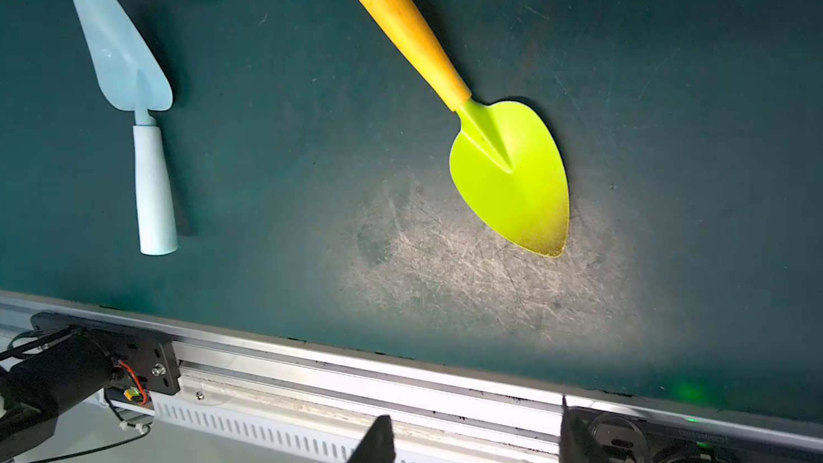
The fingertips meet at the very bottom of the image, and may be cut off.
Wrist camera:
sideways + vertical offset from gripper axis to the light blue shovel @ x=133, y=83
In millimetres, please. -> Left by 278 mm, up by 52 mm
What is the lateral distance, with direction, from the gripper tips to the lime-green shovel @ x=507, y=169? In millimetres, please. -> Right by 20 mm
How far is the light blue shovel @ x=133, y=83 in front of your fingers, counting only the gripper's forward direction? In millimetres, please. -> 255 mm
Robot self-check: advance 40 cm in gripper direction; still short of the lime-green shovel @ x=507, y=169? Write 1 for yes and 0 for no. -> 0
